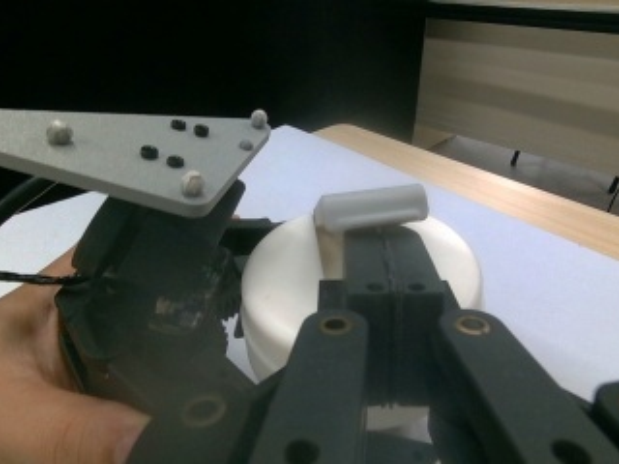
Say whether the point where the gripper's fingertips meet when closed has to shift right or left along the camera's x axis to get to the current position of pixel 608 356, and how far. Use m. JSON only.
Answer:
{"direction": "right", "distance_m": 0.156}

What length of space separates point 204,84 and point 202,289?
76.3cm

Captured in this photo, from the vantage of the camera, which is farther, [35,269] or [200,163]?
[35,269]

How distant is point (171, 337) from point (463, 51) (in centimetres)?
151.8

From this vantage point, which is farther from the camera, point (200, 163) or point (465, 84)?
point (465, 84)

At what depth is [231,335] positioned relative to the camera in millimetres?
271

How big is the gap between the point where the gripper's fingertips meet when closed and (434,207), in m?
0.286

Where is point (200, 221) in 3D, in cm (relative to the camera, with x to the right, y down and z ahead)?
(-3.0, -0.3, 11.8)

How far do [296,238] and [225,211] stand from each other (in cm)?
3.0

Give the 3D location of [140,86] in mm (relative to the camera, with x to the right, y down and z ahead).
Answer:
(-291, -253, 746)

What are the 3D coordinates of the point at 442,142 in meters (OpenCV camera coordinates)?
(0.684, -0.464, 2.120)

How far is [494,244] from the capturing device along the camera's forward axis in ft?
1.067

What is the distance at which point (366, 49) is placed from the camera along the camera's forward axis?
1.104 meters

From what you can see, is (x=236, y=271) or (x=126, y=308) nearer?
(x=126, y=308)

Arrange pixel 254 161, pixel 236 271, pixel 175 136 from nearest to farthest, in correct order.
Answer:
pixel 175 136 → pixel 236 271 → pixel 254 161

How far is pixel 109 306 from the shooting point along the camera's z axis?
13.2 centimetres

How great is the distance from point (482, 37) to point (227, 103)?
0.930 meters

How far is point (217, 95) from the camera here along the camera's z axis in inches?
33.56

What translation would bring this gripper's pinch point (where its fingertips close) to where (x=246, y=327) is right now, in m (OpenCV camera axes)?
(-0.036, 0.023, 0.021)

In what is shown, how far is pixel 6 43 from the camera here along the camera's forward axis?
60.9cm

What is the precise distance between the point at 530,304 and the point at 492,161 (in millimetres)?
1826

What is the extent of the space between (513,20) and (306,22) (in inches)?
18.59

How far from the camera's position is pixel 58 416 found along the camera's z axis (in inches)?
4.71

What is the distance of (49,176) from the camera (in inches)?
3.90

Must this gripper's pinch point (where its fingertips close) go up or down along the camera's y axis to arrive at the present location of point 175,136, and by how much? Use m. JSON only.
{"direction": "up", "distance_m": 0.034}

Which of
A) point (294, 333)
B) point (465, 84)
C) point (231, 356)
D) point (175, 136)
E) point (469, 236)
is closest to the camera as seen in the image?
point (294, 333)

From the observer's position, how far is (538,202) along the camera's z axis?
1.344ft
